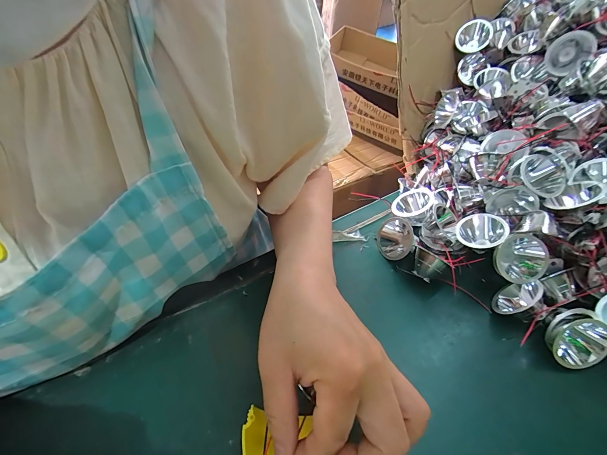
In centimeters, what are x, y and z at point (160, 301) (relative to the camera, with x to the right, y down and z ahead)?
(-10.3, 5.4, 21.7)

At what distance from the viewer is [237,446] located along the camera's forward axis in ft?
0.645

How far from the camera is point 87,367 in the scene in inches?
8.90

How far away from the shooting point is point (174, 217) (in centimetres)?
19.5

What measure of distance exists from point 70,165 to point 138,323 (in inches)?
4.63

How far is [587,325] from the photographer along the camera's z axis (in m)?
0.235

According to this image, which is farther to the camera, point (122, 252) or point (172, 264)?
point (172, 264)

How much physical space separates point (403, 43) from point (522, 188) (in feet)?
0.714

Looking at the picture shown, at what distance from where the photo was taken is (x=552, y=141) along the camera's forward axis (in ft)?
0.942

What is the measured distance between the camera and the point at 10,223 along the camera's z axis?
0.502 feet

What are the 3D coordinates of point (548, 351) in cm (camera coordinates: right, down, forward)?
(20.8, 10.6, 25.5)

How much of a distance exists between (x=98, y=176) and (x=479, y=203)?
1.099ft

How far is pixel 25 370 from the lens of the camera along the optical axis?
180 mm

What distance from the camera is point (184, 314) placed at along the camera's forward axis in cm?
26.2

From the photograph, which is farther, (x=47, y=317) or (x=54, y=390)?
(x=54, y=390)

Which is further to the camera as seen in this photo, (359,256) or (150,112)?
(359,256)

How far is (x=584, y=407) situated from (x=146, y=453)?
31.6 centimetres

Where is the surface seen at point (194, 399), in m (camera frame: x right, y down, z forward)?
(-0.079, 0.124, 0.216)

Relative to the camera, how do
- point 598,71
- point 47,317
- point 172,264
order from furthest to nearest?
point 598,71
point 172,264
point 47,317

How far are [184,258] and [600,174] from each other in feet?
1.190

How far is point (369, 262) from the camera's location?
320 millimetres

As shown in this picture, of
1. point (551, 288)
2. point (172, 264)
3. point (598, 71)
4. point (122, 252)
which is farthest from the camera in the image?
point (598, 71)

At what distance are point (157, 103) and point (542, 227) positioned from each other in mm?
313
